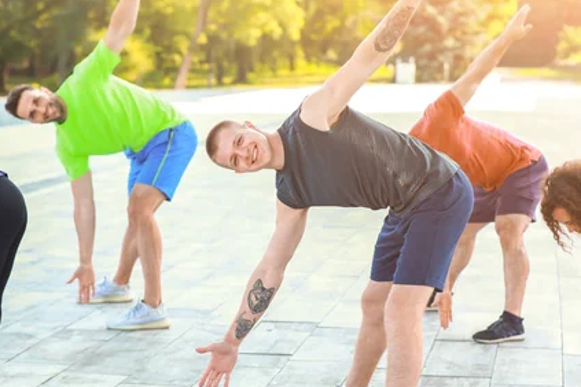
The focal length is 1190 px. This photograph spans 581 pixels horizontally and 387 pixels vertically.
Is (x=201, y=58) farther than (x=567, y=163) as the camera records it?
Yes

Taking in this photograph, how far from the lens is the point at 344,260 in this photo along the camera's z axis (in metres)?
9.46

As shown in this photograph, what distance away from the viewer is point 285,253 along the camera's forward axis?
4.59 metres

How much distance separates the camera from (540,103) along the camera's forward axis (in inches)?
1201

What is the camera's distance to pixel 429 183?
14.7ft

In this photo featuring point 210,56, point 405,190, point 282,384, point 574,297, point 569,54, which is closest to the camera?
point 405,190

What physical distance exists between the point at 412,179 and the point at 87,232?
2895 millimetres

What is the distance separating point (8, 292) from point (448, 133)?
3564 mm

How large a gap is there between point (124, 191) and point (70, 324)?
21.9 ft

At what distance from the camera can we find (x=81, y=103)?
22.8ft

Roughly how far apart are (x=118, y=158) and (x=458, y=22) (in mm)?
41013

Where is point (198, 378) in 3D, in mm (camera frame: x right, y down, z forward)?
(-469, 942, 6056)

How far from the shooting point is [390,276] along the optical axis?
4961mm

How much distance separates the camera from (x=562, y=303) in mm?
7746

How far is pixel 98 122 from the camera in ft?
23.0

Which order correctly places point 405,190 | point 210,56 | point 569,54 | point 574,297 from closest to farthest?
point 405,190 < point 574,297 < point 210,56 < point 569,54

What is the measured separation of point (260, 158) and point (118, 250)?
583cm

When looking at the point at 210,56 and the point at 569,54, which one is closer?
the point at 210,56

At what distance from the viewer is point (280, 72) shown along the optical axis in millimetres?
74694

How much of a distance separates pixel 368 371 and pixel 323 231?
5.77 m

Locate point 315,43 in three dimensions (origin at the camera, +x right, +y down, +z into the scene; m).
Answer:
(1.44, -8.77, 69.81)

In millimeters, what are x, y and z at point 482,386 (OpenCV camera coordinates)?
(941, 944, 5830)

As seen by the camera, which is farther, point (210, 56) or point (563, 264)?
point (210, 56)
